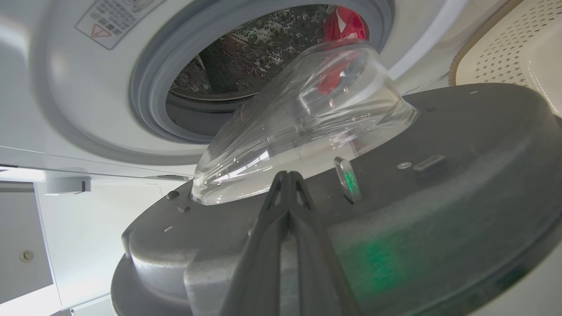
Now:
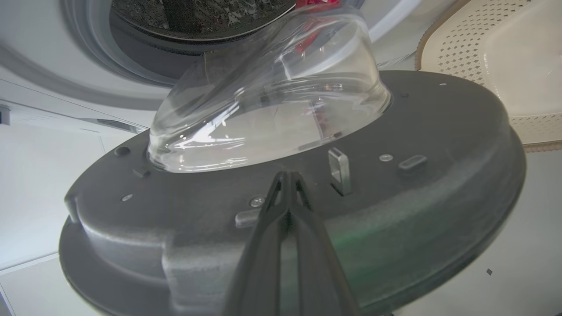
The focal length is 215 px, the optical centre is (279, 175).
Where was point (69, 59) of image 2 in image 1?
[130, 132]
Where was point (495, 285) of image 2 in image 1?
out of view
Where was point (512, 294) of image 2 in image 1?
out of view
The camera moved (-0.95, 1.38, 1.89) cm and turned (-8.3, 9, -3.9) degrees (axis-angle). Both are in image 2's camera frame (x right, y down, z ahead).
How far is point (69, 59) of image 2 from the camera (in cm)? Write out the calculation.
Same point in image 1: (130, 132)
Lens distortion: too large to triangulate
Estimated depth ≈ 20.6 cm
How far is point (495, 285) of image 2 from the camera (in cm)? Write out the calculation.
Same point in image 1: out of view, so can't triangulate
Estimated depth ≈ 43.3 cm
